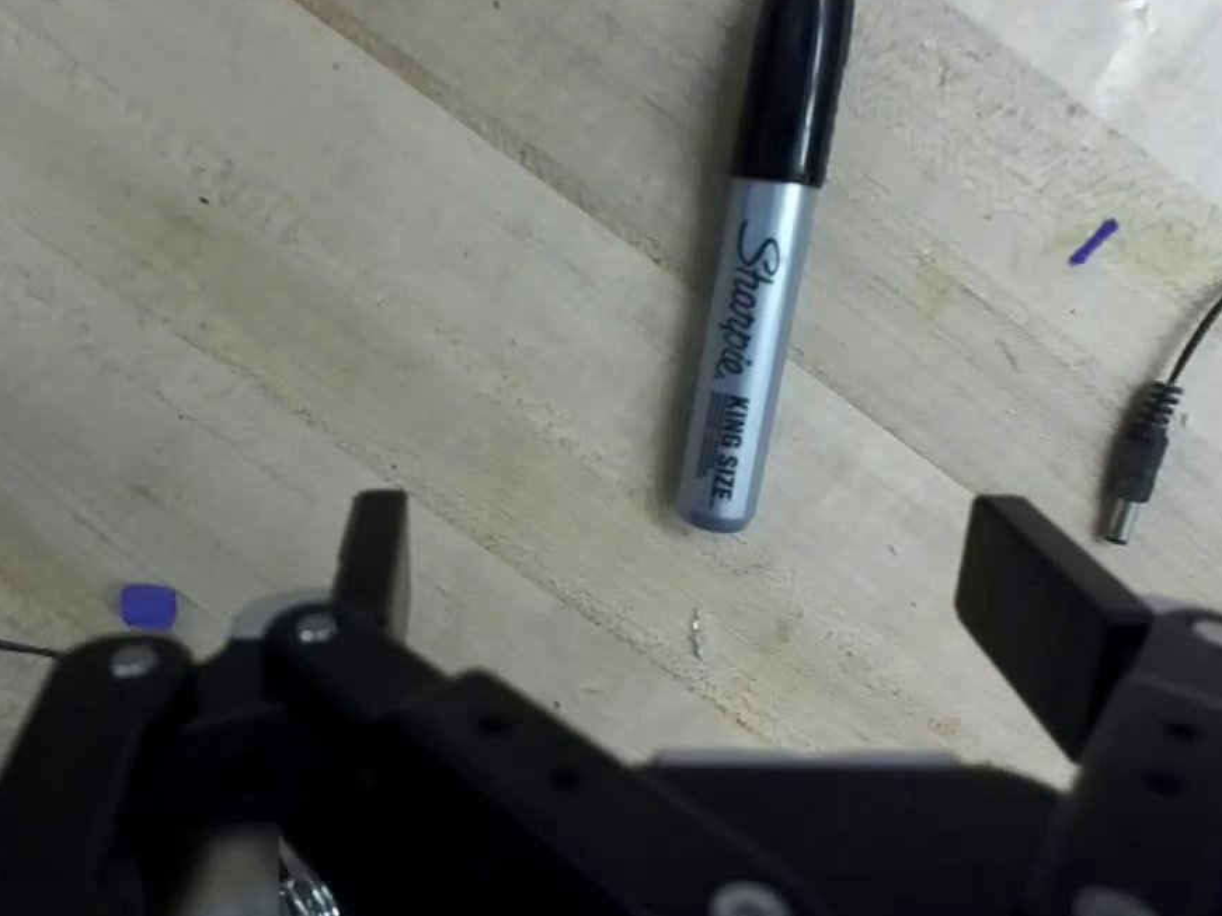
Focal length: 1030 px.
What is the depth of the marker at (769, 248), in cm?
23.6
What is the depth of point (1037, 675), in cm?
13.8
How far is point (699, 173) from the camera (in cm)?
26.3
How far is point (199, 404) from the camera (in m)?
0.285
